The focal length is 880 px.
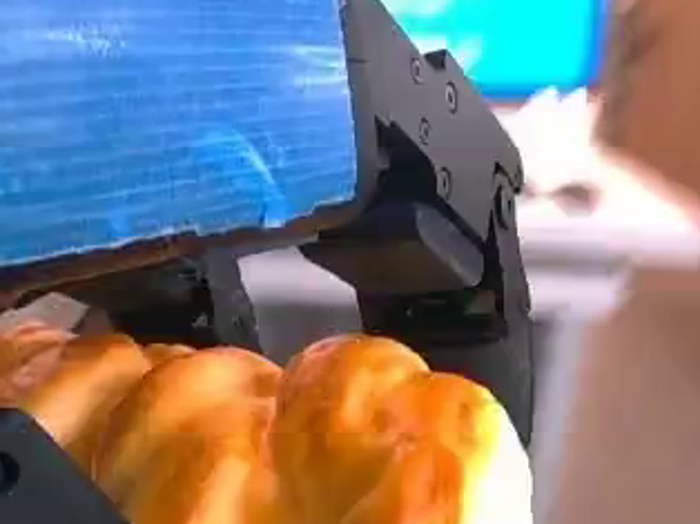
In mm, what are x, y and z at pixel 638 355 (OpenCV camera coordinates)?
(953, 311, 2866)

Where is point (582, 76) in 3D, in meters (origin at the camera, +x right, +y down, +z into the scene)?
(0.357, -0.280, 1.379)

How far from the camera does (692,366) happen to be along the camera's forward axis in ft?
9.186

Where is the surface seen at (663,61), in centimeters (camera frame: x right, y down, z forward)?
(133.1, -84.4, 382.3)

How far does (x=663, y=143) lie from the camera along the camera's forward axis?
12.758 ft

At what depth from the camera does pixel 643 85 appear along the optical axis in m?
3.873

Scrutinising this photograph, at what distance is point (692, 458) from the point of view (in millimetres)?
2200

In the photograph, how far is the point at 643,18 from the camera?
3828mm

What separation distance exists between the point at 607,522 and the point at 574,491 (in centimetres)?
13.2

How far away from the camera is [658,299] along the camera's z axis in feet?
11.385

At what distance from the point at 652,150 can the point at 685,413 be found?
176.4 cm

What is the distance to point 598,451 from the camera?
2196mm

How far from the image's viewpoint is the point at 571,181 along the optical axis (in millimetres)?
1341

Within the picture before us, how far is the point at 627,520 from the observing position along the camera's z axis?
6.202 ft
